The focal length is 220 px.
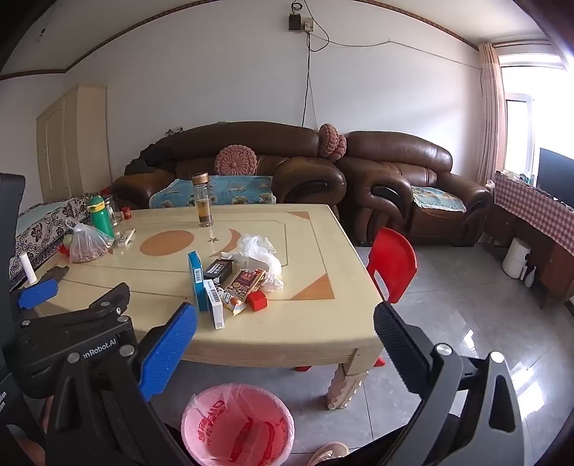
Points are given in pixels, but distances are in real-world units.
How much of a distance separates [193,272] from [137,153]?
2622mm

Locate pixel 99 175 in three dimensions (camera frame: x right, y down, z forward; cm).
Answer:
(-238.5, -85.6, 200.9)

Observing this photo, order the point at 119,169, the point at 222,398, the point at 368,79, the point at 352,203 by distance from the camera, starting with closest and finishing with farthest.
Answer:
the point at 222,398 < the point at 352,203 < the point at 368,79 < the point at 119,169

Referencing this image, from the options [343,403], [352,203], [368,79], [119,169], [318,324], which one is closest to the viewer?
[318,324]

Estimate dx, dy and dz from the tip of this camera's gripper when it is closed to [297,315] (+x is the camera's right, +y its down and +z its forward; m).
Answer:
(0.026, 0.115, 0.308)

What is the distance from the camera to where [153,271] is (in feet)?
1.826

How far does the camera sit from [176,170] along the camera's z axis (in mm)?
1855

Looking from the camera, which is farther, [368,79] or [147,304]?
[368,79]

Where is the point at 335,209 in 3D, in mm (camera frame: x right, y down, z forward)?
(357, -225, 1510)

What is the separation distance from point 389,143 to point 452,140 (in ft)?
3.670

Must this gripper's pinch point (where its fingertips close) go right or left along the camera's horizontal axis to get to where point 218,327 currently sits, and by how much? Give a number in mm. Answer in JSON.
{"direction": "left", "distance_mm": 128}

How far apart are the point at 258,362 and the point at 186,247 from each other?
0.452 m

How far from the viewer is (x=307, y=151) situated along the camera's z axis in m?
1.880

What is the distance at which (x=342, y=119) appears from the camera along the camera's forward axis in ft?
6.488

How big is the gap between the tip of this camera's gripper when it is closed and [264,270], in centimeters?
36.5

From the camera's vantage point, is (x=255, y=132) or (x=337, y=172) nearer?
(x=337, y=172)

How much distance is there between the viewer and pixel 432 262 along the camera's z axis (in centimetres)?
143.2

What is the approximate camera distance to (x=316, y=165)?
139.4 centimetres

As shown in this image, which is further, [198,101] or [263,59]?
[198,101]

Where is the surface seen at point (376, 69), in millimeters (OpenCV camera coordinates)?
(994, -1876, 1684)

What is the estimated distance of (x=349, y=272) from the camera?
57.3 cm

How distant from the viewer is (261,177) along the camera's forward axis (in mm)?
1731

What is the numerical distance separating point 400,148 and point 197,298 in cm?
222.2

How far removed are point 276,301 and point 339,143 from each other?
1.826 metres

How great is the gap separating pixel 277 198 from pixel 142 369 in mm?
1444

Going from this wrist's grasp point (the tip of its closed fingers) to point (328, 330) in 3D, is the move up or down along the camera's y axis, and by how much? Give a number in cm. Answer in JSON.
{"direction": "down", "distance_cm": 13.5}

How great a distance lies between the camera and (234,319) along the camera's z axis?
421 mm
